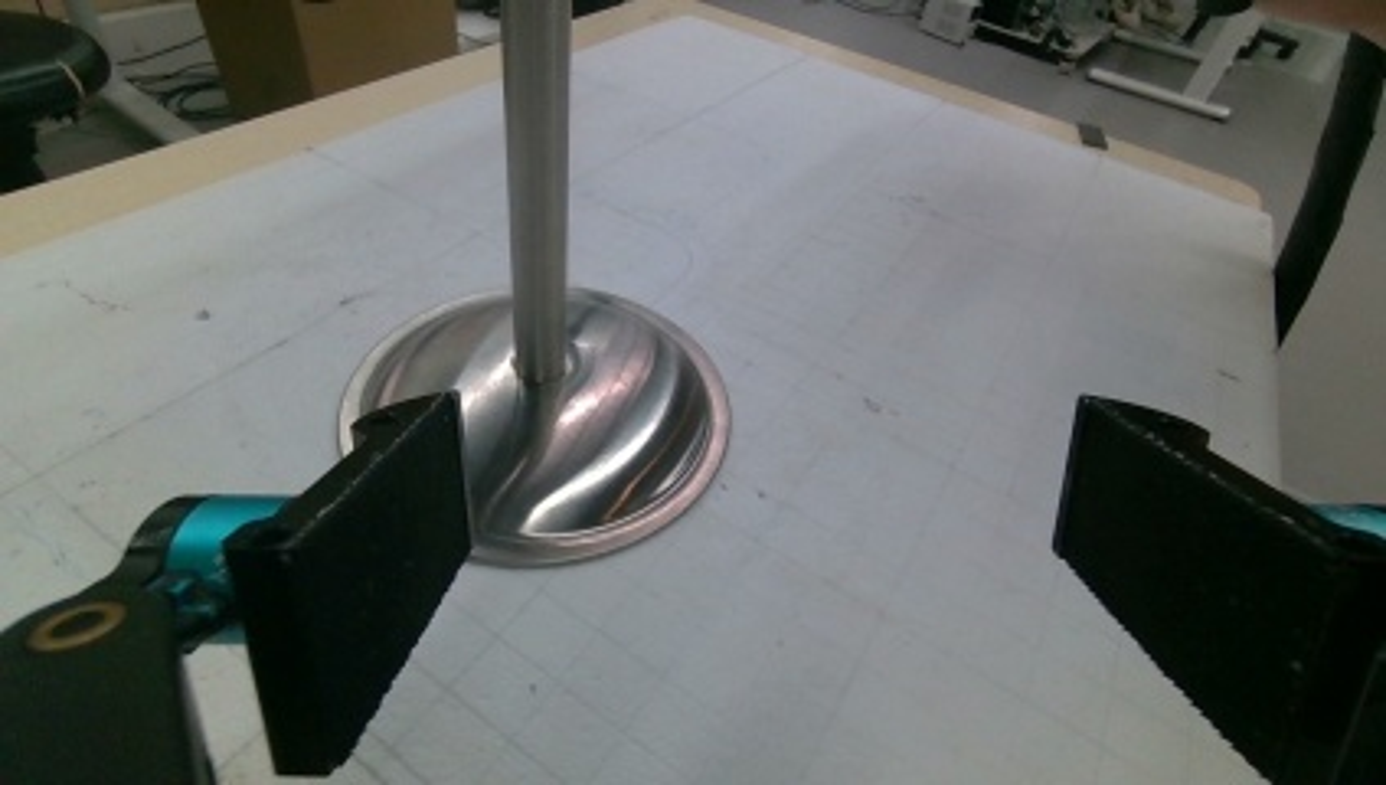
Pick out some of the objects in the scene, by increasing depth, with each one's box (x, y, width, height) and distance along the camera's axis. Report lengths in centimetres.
1. metal paper towel holder: [340, 0, 389, 566]; 27.2 cm
2. cardboard box: [196, 0, 262, 118]; 148.0 cm

